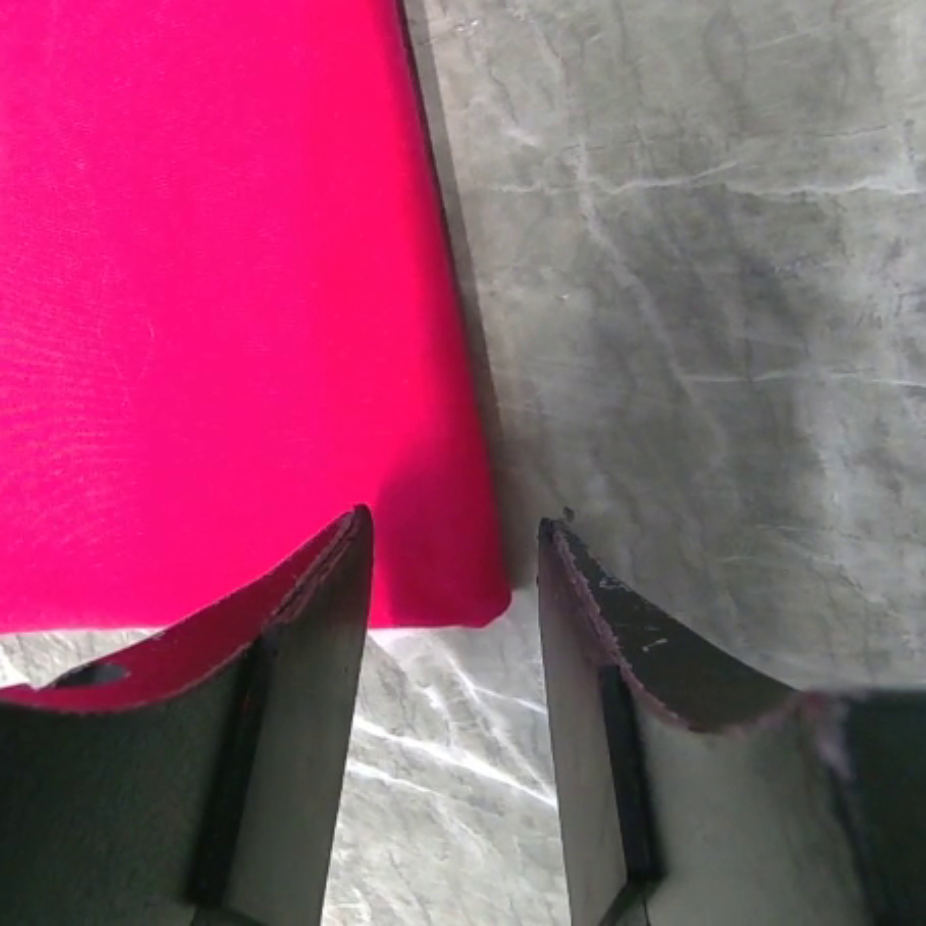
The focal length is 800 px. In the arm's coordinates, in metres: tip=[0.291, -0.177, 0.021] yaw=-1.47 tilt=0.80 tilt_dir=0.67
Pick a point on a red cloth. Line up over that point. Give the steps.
Red cloth: at (147, 298)
Going straight down, the gripper lands at: (474, 525)
Error right in the picture ≈ -0.081 m
Error up in the picture ≈ 0.041 m
Picture right, in the arm's axes = (cos(yaw), sin(yaw)) = (cos(-1.47), sin(-1.47)) = (0.101, -0.995)
Picture up, in the arm's axes = (-sin(yaw), cos(yaw)) = (0.995, 0.101)
Move = error right · picture right + error up · picture up = -0.081 · (0.101, -0.995) + 0.041 · (0.995, 0.101) = (0.033, 0.085) m
Target = tip + move = (0.291, -0.177) + (0.033, 0.085) = (0.324, -0.092) m
Distance to move = √(0.033² + 0.085²) = 0.091 m
Lined up to begin with (within 0.02 m)? 0.091 ≥ 0.02, so no
